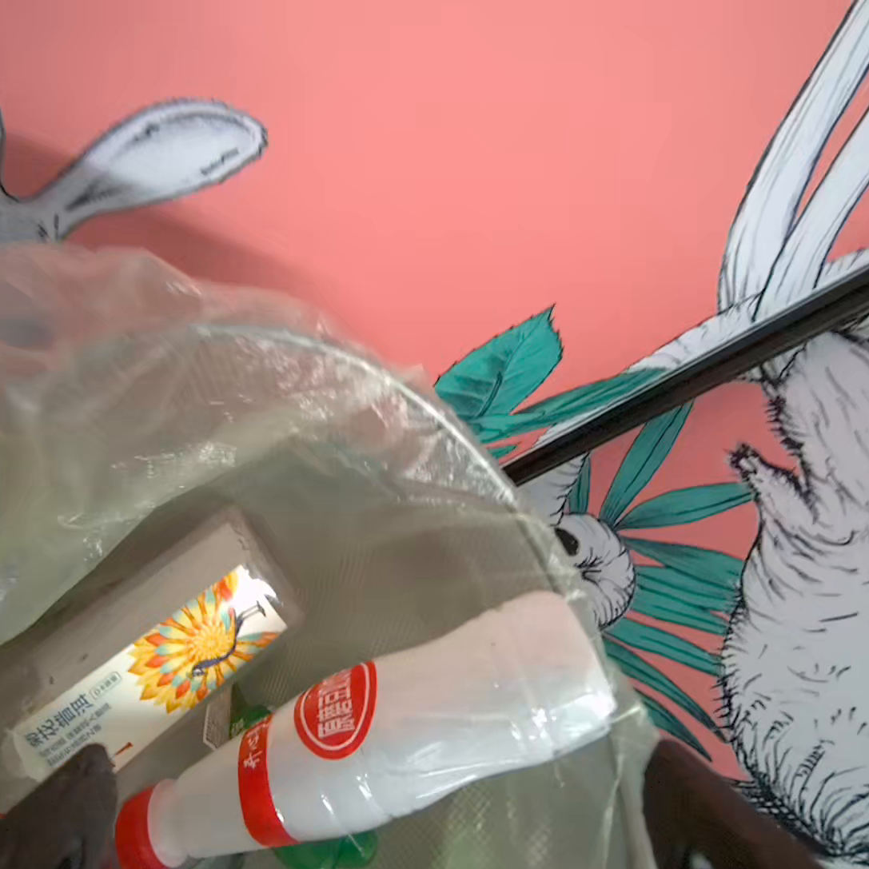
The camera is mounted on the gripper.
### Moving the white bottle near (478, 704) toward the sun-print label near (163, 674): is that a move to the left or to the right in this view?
Left

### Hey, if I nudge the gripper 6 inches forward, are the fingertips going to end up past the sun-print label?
Yes

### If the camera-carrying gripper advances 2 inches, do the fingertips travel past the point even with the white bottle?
No

